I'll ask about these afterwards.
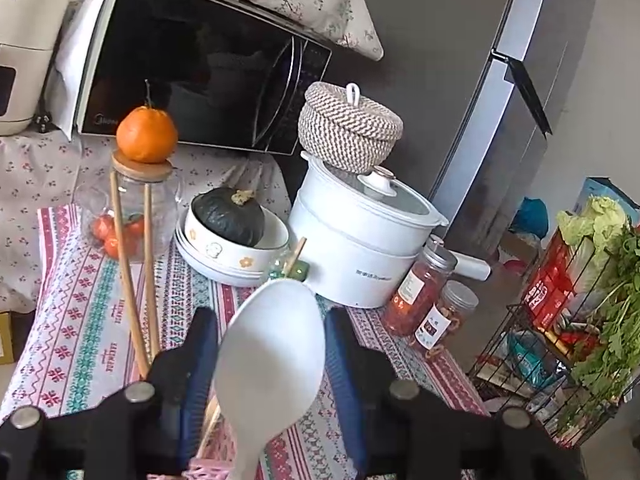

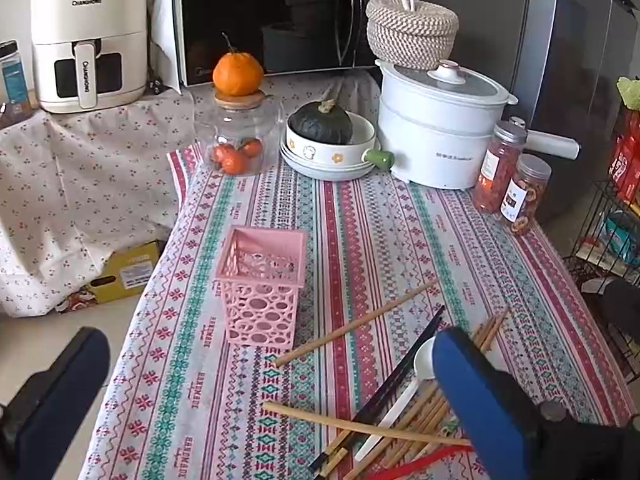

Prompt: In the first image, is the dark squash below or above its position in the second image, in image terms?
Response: below

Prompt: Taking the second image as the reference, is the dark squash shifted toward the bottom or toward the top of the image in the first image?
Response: toward the bottom

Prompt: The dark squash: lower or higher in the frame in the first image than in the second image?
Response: lower

